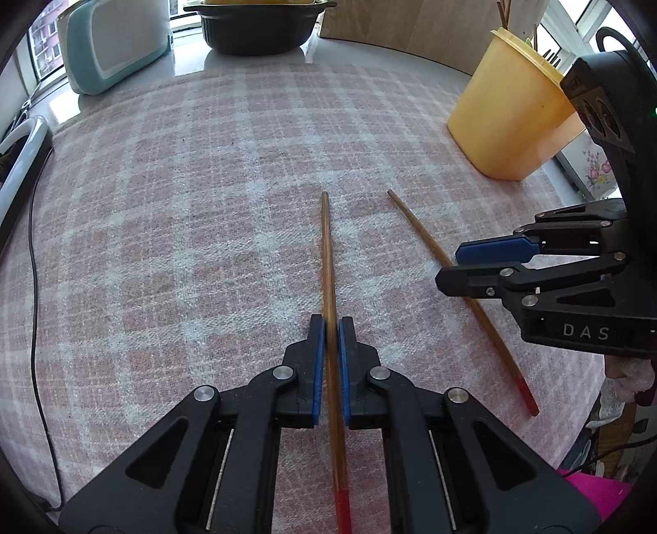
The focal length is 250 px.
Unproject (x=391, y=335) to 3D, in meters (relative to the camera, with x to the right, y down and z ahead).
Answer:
(0.035, 0.042, 0.133)

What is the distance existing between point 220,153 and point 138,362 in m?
0.143

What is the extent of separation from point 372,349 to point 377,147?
0.529 feet

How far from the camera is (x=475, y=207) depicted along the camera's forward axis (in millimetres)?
193

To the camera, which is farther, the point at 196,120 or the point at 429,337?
the point at 196,120

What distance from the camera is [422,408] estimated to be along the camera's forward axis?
61 mm

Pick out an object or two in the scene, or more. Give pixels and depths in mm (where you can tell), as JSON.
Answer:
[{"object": "pink checked cloth", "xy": [184, 214], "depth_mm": 132}, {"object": "yellow plastic holder", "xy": [509, 115], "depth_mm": 154}, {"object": "black pot", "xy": [258, 29]}, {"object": "dark cable", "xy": [35, 286]}, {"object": "pale teal appliance", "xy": [115, 44]}]

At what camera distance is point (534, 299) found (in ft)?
0.255

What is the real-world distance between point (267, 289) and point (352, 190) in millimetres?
85

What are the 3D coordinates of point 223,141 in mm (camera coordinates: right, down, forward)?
(-77, -86, 159)

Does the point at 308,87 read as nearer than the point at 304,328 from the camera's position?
No

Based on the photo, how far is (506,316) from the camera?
157 mm

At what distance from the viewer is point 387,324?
135 mm

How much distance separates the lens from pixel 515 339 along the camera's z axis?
0.152 meters

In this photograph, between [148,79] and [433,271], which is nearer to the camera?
[433,271]

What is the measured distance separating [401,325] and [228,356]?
0.095 metres

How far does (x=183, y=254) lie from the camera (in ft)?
0.404

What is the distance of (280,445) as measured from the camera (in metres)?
0.098
